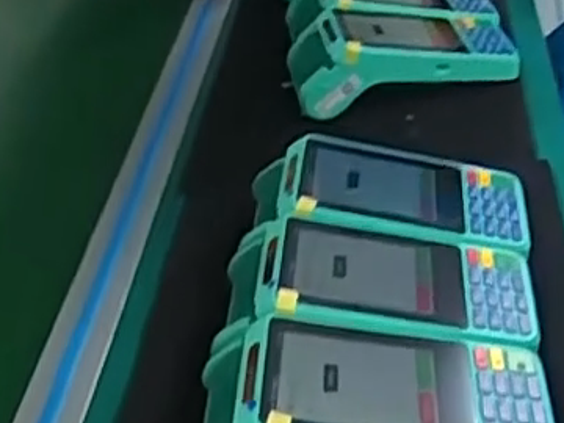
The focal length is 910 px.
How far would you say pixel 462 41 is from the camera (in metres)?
0.669

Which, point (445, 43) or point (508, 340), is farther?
point (445, 43)

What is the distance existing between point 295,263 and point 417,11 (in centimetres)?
30.1

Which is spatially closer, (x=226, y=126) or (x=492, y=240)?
(x=492, y=240)

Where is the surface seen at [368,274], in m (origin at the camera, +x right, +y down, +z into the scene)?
(0.046, 0.034, 0.480)

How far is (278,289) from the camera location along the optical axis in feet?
1.534

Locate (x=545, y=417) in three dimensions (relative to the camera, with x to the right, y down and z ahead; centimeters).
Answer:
(12.5, 9.8, 42.3)

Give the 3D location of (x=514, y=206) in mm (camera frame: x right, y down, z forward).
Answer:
(139, -3, 535)

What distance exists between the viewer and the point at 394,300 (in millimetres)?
466

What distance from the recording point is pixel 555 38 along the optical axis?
3.277ft

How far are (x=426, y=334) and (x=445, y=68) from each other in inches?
10.28

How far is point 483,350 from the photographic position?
1.477 feet

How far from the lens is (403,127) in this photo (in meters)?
0.664

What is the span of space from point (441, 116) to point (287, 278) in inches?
9.71

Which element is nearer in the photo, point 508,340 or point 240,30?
point 508,340

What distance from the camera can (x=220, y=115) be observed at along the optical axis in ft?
2.368

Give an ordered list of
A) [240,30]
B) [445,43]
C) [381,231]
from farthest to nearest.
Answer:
[240,30] > [445,43] > [381,231]

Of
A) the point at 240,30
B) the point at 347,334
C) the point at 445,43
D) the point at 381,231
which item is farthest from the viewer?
the point at 240,30

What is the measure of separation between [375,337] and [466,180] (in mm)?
143

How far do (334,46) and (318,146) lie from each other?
0.123 meters

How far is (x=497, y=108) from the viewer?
2.166 ft

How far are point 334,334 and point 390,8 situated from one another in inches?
12.88

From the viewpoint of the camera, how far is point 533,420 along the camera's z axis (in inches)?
16.61
